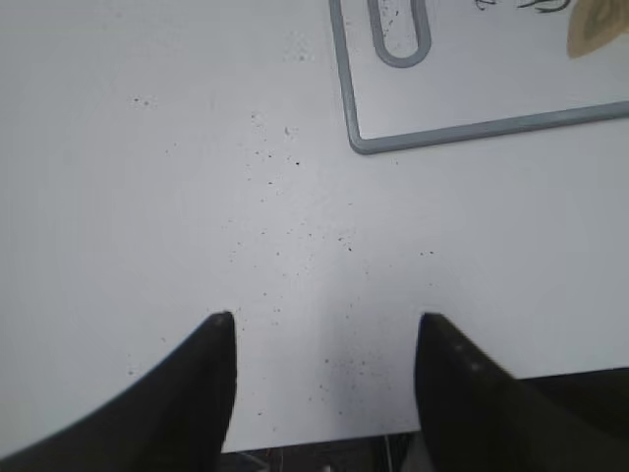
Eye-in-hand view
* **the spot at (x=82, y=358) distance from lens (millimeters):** 335
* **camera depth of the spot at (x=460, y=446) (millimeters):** 89
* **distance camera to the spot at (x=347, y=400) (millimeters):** 314
